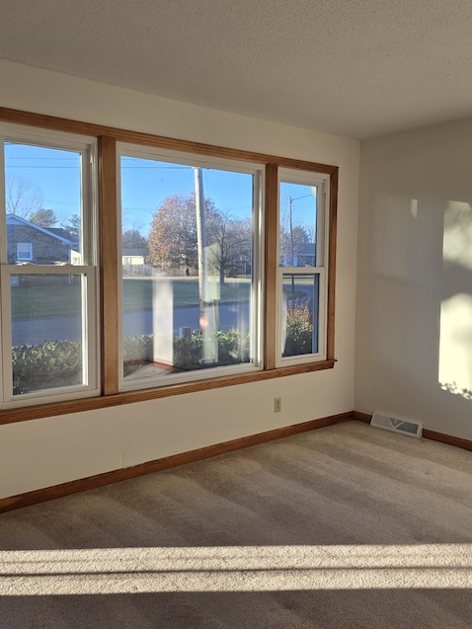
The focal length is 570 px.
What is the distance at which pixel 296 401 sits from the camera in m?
4.83

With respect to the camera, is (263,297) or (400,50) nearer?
(400,50)

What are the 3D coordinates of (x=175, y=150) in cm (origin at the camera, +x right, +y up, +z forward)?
(-42, 113, 399)

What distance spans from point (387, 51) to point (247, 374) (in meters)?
2.47

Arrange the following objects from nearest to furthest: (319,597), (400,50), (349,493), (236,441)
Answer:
(319,597) → (400,50) → (349,493) → (236,441)

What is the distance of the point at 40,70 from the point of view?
11.0 feet

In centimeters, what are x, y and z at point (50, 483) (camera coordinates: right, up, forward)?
(-111, -102, 348)

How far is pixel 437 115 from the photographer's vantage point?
13.9 feet

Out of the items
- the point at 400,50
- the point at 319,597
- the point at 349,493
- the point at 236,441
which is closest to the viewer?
the point at 319,597

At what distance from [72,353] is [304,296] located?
2100 millimetres

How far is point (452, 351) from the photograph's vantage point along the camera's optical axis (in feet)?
14.7

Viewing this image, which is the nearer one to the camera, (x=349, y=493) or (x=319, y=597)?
(x=319, y=597)

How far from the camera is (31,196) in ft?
11.2

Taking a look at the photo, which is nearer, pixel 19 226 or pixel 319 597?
pixel 319 597

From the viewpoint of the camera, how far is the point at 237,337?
453 centimetres

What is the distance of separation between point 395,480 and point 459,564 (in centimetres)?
106

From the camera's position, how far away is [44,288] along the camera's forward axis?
351cm

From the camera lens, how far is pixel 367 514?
3269 millimetres

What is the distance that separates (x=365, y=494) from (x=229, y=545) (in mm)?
1055

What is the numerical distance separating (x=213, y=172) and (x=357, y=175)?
1555mm

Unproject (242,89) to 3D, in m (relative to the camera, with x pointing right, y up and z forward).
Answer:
(0.04, 1.43, 3.64)

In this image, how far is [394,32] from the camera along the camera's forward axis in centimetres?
273

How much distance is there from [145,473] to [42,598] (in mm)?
1444
